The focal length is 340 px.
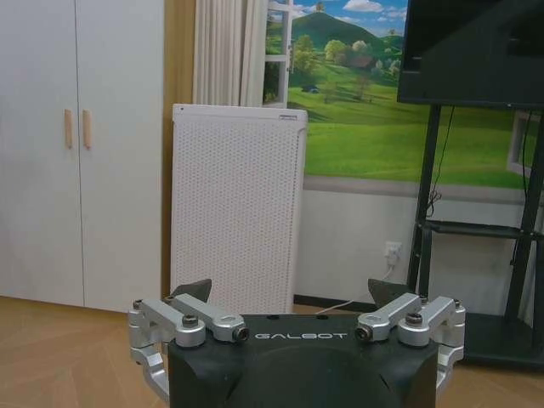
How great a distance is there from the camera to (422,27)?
4.733 feet

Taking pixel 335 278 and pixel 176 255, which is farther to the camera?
pixel 335 278

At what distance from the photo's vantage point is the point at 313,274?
197.9cm

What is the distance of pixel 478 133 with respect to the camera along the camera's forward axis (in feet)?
5.649

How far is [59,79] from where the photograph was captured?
1.477m

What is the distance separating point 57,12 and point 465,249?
2.293 m

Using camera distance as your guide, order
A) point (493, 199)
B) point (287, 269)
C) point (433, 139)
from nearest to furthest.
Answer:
point (287, 269) < point (433, 139) < point (493, 199)

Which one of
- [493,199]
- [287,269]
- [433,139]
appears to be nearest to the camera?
[287,269]

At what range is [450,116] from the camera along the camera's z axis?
67.70 inches

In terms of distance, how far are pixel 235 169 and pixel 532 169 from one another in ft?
4.738

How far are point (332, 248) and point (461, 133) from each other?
3.014 ft

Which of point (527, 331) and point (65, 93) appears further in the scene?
point (527, 331)

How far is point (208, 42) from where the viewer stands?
5.567ft

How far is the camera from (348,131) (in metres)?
1.817

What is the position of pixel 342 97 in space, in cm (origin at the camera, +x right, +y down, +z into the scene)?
(37.1, -60.5, 179.4)

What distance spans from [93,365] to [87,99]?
1.139 m

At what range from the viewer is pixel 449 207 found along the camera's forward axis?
5.917ft

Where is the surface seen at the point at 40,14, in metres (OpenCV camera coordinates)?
(-1.011, -0.849, 1.443)

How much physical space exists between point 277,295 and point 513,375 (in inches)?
43.07

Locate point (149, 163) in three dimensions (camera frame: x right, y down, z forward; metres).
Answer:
(-0.549, -0.205, 1.480)

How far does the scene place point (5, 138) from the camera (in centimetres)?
155.4

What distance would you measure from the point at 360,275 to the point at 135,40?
1.637m

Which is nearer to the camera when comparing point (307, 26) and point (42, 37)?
point (42, 37)
